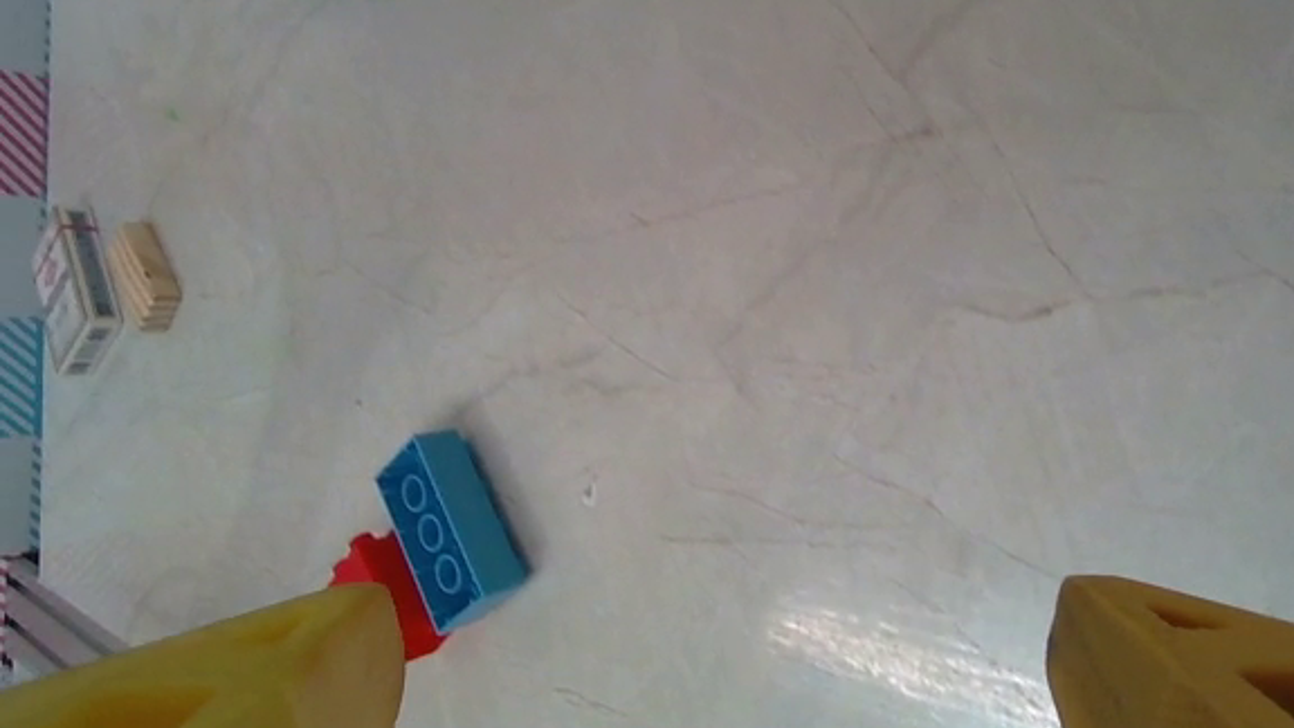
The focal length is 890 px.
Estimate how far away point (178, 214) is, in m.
0.48
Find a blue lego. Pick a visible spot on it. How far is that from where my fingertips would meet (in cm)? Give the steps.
Where the fingertips would meet: pixel (722, 630), depth ~ 9.3 cm
Blue lego: pixel (457, 542), depth ~ 30.0 cm
Ahead = object depth - fingertip depth = 30.0 - 9.3 = 20.7 cm
Right of the fingertips ~ -8.7 cm
Down from the fingertips ~ 4.8 cm
Total distance = sqrt(ahead**2 + right**2 + down**2) = sqrt(20.7**2 + (-8.7)**2 + 4.8**2) = 23.0 cm
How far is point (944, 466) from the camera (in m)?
0.22
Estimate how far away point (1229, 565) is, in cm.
18.5
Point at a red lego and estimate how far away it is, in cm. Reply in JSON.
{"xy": [376, 558], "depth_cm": 32.3}
